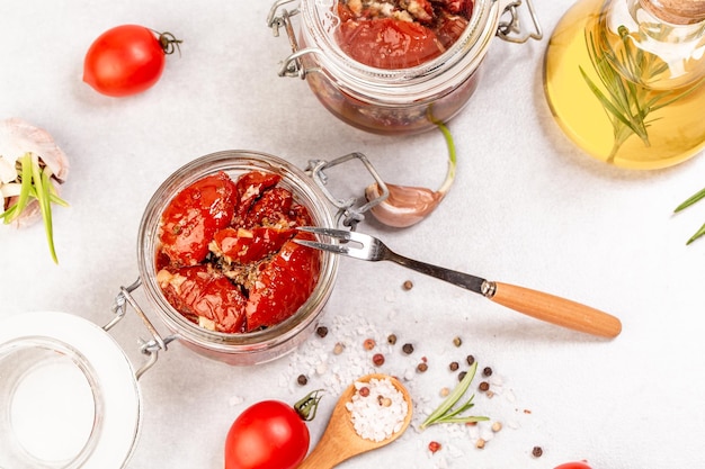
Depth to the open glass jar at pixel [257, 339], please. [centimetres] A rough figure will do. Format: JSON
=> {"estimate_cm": 56}
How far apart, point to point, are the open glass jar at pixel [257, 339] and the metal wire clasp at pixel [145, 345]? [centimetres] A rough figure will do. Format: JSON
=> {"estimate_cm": 6}
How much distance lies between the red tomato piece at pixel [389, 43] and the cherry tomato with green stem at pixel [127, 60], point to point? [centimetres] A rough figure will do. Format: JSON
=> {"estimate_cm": 13}
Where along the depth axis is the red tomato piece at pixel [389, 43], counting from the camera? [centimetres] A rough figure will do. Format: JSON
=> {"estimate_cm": 56}
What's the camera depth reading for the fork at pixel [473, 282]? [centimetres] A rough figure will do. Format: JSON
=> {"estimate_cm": 60}
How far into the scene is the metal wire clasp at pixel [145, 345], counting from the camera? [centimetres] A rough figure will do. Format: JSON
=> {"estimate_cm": 59}
